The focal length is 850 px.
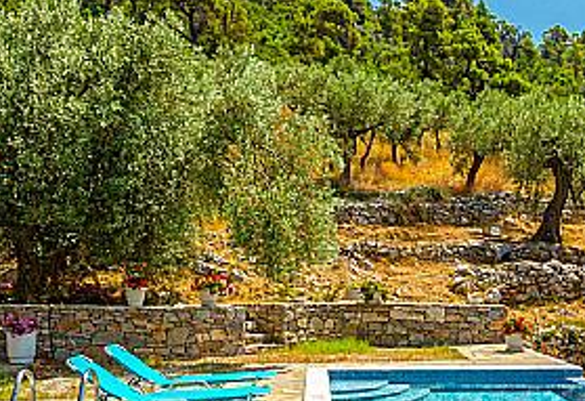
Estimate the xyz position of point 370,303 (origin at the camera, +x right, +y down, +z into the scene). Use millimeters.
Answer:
(1422, 1887, 15369)

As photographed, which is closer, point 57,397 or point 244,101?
point 57,397

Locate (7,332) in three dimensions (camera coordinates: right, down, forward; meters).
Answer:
(-4.17, 1.94, 12.32)

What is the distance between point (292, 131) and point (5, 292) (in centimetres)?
578

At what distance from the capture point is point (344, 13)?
1593 inches

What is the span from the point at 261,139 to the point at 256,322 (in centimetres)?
316

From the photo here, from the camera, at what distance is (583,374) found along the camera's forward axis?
13.4 m

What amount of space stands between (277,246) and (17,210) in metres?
4.26

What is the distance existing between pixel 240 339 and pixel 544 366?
484 cm

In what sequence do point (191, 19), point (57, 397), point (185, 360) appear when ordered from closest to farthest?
point (57, 397) → point (185, 360) → point (191, 19)

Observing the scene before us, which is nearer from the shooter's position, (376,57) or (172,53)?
(172,53)

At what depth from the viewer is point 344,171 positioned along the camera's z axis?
2595 cm

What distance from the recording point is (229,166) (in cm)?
1453

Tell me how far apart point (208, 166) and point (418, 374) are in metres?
4.99

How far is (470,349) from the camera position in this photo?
48.1 feet

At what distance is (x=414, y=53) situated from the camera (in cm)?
4175

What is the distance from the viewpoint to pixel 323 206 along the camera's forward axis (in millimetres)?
14797

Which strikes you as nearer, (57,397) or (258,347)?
(57,397)

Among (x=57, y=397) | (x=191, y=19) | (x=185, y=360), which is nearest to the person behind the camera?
(x=57, y=397)

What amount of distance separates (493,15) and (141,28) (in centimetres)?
3991

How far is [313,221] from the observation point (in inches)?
573

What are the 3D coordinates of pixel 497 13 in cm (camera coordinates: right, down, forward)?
(1267, -1137, 5345)

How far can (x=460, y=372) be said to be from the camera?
40.2ft
